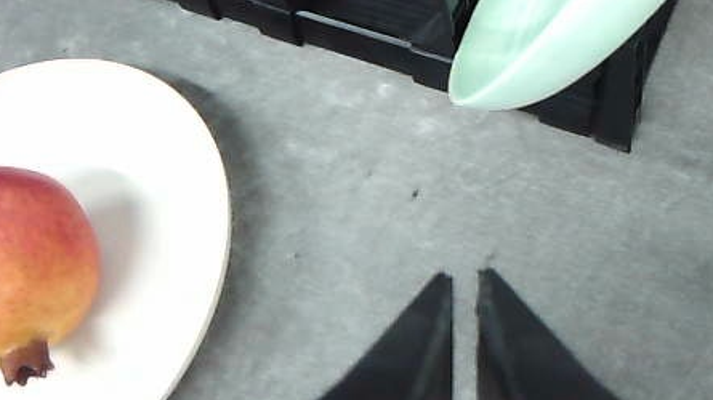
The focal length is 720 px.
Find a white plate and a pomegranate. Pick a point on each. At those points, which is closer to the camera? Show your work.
White plate: pixel (100, 125), depth ~ 36.0 cm
Pomegranate: pixel (21, 269), depth ~ 26.7 cm
Compare the depths: 26.7 < 36.0
Answer: pomegranate
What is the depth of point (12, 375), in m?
0.270
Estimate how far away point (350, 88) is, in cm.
34.7
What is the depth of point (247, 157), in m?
0.339
